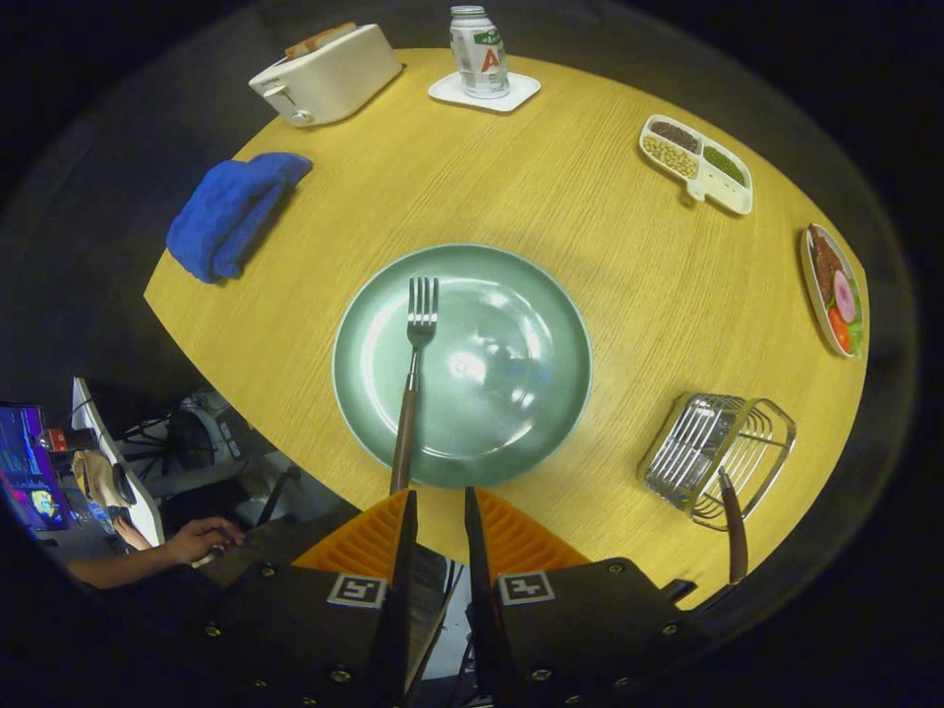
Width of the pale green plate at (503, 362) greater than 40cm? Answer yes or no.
no
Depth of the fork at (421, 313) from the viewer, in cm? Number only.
26.5
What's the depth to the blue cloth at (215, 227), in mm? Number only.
265
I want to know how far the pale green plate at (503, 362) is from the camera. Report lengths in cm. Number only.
25.5
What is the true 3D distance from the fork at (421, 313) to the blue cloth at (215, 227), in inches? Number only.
10.8
